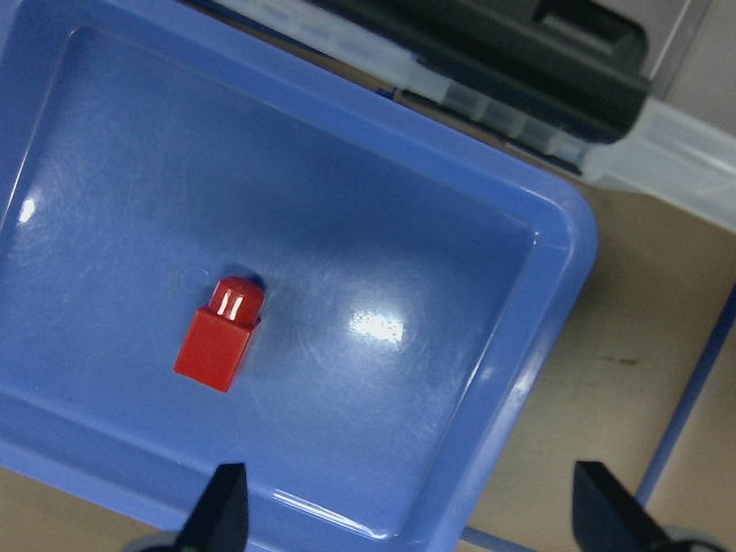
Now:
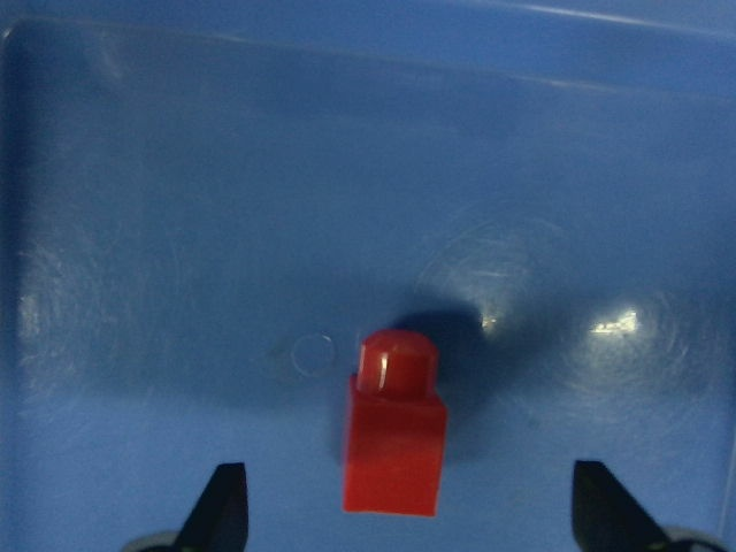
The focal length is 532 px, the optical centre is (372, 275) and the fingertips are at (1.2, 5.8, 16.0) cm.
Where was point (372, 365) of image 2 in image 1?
[220, 294]
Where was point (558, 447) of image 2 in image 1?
[331, 391]
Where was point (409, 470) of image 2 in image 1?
[218, 360]
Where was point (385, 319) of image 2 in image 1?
[242, 273]
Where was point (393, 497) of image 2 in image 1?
[204, 372]
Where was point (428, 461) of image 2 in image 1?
[231, 358]
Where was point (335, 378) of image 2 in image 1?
[201, 298]
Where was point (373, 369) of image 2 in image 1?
[219, 297]
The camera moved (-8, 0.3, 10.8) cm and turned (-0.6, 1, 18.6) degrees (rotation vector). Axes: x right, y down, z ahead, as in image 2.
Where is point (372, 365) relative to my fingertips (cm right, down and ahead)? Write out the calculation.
Match in image 1: (220, 294)
Lens distortion: small
Without the rotation = (220, 294) rotated by (0.6, -1, -18.6) degrees = (223, 338)
Parallax in x = 223 - 372 = -149 px
Pixels from centre = 223 - 372 = -149 px
Depth = (focal length * move right - pixels from centre * move ahead) / parallax = (532 * (-8) - (-149) * 10.8) / (-149) = (-4256 - (-1609.2)) / (-149) = -2646.8 / (-149) = 17.8 cm
Right of the camera = (x - centre x) * depth / focal length = (372 - 372) * 17.8 / 532 = 0.0 cm
Down from the camera = (y - centre y) * depth / focal length = (365 - 275) * 17.8 / 532 = 3.0 cm
From the fingertips = (right, down, depth) - fingertips = (0.0, 3.0, 17.8) - (1.2, 5.8, 16.0) = (-1.2, -2.8, 1.8) cm
Between the fingers? no
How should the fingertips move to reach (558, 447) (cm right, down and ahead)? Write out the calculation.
Match in image 1: (331, 391)
Lens distortion: small
Without the rotation = (331, 391) rotated by (0.6, -1, -18.6) degrees = (360, 394)
Parallax in x = 360 - 558 = -198 px
Pixels from centre = 360 - 372 = -12 px
Depth = (focal length * move right - pixels from centre * move ahead) / parallax = (532 * (-8) - (-12) * 10.8) / (-198) = (-4256 - (-129.6)) / (-198) = -4126.4 / (-198) = 20.8 cm
Right of the camera = (x - centre x) * depth / focal length = (558 - 372) * 20.8 / 532 = 7.3 cm
Down from the camera = (y - centre y) * depth / focal length = (447 - 275) * 20.8 / 532 = 6.7 cm
From the fingertips = (right, down, depth) - fingertips = (7.3, 6.7, 20.8) - (1.2, 5.8, 16.0) = (6.1, 0.9, 4.8) cm
Between the fingers? no
